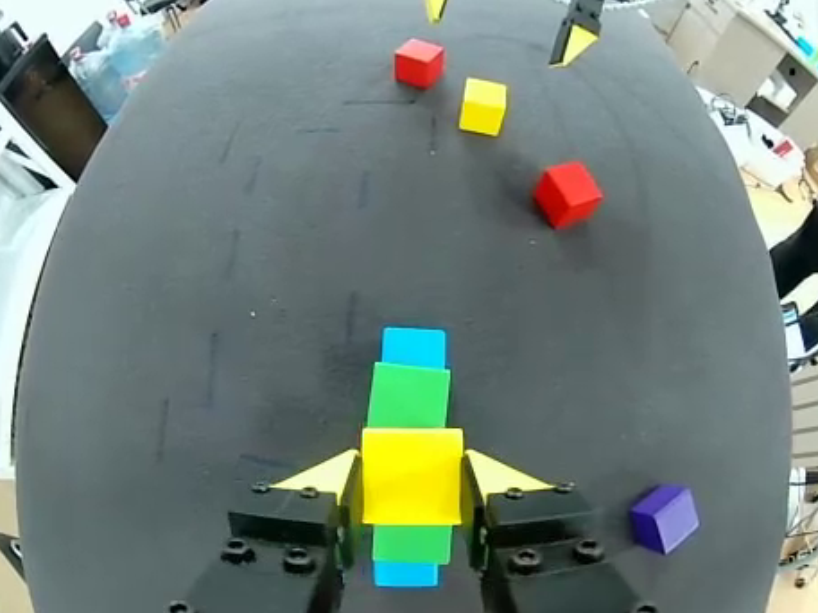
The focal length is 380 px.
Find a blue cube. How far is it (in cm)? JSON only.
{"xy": [418, 348], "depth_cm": 18.1}
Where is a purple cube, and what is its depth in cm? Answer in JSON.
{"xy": [666, 518], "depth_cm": 15.3}
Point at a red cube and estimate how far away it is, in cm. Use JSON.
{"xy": [565, 196], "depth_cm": 21.2}
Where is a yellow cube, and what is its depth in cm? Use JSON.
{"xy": [411, 466], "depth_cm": 10.5}
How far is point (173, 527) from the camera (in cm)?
17.1
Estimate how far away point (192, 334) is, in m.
0.21
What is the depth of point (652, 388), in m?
0.21
